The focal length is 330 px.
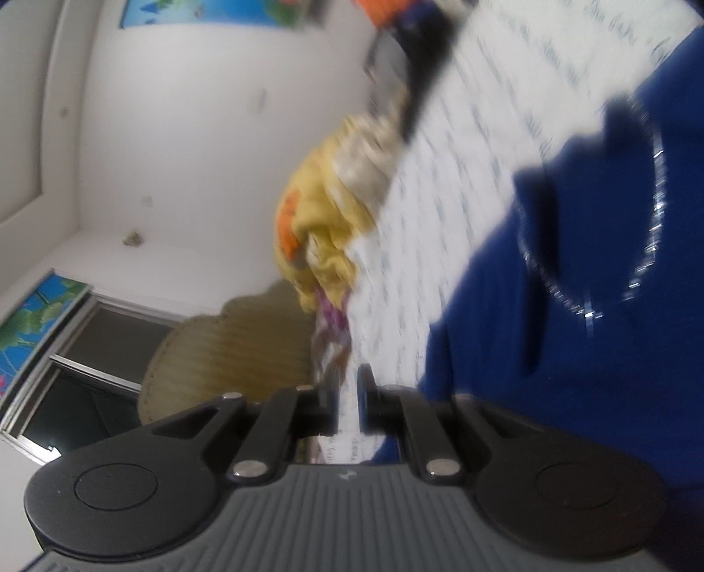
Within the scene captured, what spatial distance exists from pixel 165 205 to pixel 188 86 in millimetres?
921

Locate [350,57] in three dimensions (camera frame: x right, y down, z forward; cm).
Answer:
(1.2, -148.4, 166.2)

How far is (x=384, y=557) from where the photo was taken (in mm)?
35

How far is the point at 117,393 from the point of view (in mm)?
1274

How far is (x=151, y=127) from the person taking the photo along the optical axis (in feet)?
5.99

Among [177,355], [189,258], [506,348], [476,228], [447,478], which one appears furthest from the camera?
[189,258]

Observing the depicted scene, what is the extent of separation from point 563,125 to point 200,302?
215.3cm

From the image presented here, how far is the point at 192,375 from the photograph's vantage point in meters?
1.41

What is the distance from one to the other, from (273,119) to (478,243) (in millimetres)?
2012

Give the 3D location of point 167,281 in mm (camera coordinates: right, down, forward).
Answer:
(-1272, -105, 2080)

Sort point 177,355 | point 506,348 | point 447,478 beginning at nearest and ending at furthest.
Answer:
point 447,478, point 506,348, point 177,355

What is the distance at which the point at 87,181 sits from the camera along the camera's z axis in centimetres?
198.0

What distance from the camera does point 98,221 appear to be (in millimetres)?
2180

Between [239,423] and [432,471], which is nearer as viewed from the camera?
[432,471]

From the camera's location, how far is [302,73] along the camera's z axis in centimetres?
171.2

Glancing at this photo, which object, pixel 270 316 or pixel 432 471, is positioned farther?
pixel 270 316

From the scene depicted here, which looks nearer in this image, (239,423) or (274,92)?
(239,423)

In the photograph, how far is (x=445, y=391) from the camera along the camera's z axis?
0.953 feet

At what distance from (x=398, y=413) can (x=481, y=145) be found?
1.085 feet

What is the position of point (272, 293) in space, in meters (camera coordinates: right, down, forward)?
(-0.494, -0.020, 2.107)

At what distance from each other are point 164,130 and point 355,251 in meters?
2.03

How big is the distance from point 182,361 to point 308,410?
161.0 cm

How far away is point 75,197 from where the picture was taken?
80.05 inches
